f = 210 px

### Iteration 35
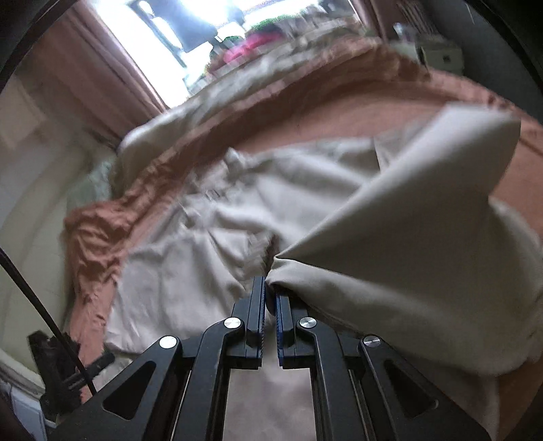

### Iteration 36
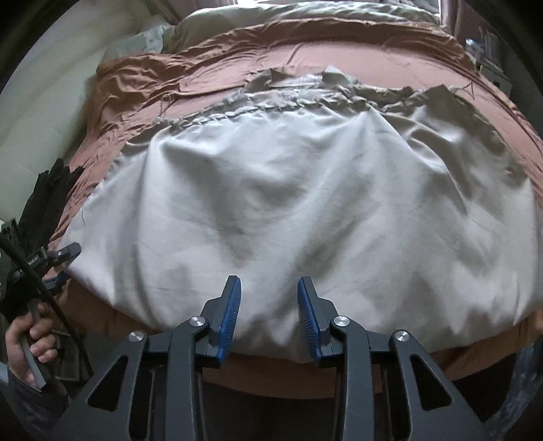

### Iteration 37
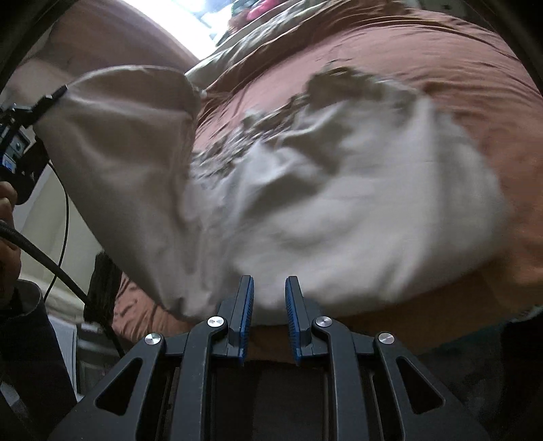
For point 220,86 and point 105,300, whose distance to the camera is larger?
point 220,86
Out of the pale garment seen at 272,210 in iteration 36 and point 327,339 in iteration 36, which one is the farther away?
pale garment seen at 272,210 in iteration 36
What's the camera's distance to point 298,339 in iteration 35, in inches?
3.0
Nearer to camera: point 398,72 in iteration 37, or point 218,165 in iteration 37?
point 398,72 in iteration 37
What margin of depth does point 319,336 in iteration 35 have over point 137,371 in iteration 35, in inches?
0.9
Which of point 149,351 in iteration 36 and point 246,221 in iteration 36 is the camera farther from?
point 246,221 in iteration 36
